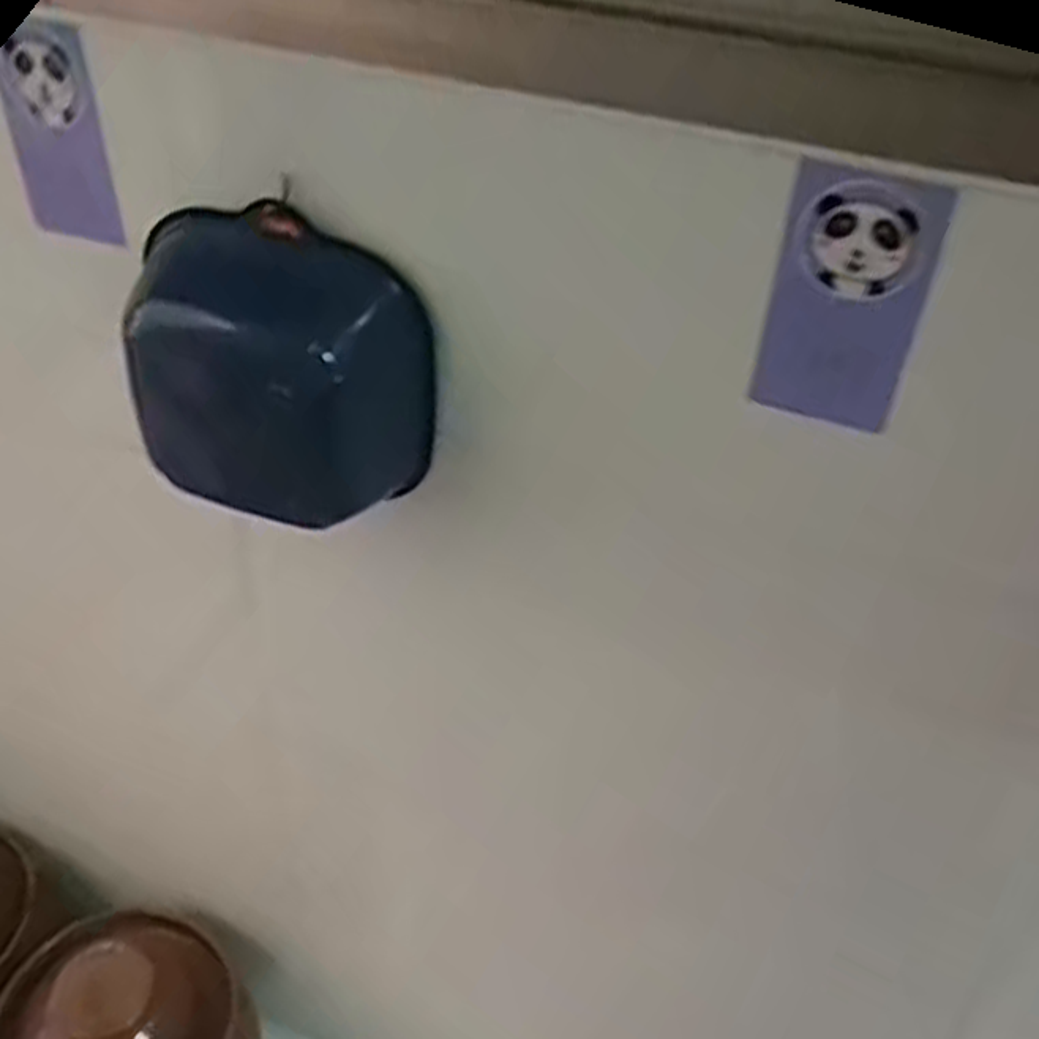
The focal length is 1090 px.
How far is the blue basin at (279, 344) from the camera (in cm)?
61.9
